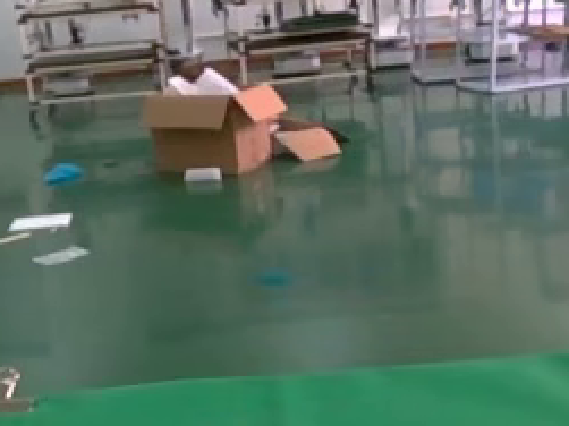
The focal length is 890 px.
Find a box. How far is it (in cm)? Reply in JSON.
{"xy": [198, 130], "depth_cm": 431.4}
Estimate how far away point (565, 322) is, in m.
2.73
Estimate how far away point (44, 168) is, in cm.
493.4
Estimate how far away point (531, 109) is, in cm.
554.6
